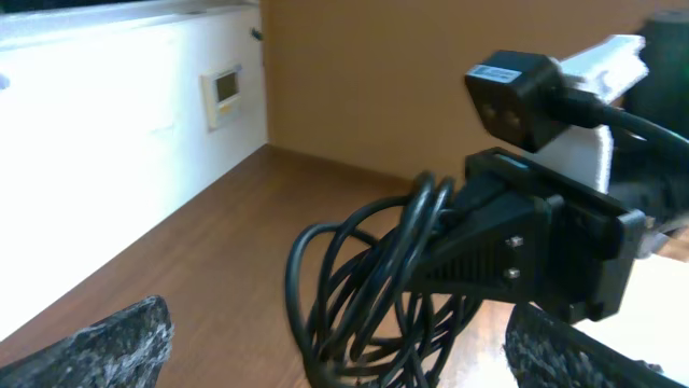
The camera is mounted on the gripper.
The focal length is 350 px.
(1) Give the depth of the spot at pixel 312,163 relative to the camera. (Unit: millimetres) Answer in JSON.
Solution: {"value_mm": 979}
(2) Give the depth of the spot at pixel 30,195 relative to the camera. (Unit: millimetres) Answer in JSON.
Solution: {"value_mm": 480}
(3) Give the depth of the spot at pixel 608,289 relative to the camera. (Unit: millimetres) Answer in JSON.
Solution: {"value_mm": 170}
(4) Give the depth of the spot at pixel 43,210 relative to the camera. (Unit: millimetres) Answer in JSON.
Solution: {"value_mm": 501}
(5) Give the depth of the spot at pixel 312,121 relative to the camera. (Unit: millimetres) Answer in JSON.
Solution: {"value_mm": 970}
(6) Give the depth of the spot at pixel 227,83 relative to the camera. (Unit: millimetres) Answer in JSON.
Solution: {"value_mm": 801}
